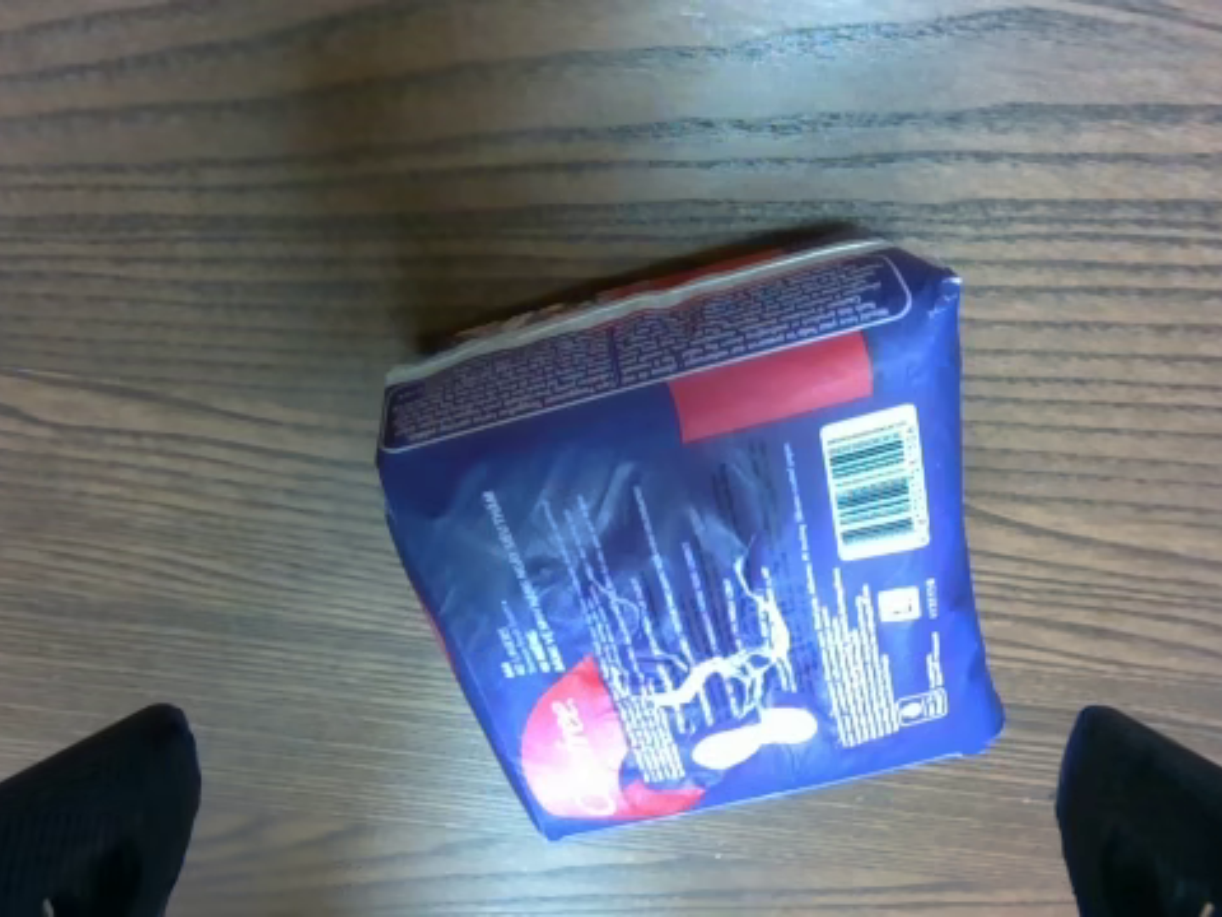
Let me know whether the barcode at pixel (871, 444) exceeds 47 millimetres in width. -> no
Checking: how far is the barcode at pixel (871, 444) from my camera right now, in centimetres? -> Roughly 16.0 centimetres.
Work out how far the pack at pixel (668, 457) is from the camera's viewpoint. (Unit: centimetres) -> The depth is 16.0 centimetres.
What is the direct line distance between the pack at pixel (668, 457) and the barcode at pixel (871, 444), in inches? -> That's roughly 1.6 inches.
